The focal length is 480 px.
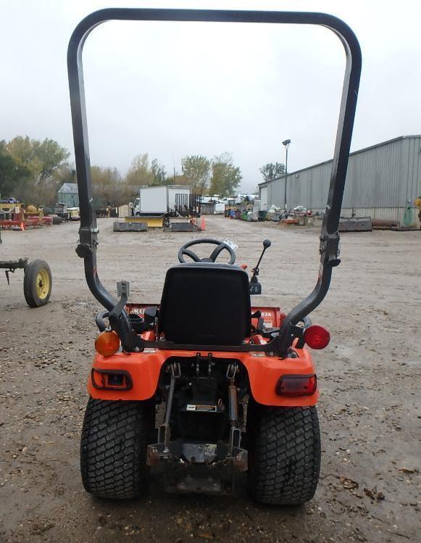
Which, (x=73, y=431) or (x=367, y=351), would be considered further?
(x=367, y=351)

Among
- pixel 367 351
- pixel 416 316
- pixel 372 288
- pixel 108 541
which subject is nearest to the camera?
pixel 108 541

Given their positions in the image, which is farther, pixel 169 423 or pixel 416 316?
pixel 416 316

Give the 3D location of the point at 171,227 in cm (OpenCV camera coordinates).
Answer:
(-202, -228, 2481)

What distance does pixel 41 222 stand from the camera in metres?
29.7

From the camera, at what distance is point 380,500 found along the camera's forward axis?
2754 millimetres

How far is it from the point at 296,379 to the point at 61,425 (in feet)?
6.62

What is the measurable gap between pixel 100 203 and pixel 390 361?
50.2 metres

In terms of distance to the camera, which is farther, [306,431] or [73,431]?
[73,431]

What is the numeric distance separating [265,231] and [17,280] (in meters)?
17.6

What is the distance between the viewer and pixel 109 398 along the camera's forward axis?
8.04ft

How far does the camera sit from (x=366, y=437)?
3473 millimetres

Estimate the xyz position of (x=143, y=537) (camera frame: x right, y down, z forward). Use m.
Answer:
(-0.33, 1.33, 2.40)

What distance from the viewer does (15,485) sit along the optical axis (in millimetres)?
2816

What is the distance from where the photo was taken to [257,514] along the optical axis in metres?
2.58

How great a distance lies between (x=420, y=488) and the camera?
2885 mm

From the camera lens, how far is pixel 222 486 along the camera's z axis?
2.37 m

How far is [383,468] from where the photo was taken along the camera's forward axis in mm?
3088

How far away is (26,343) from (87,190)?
3689 mm

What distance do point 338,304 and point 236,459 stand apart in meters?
5.80

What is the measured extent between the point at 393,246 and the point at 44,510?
1589 centimetres

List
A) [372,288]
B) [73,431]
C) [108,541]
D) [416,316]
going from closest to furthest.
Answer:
[108,541], [73,431], [416,316], [372,288]

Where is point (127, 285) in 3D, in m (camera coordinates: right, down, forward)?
(-0.43, 0.07, 2.49)
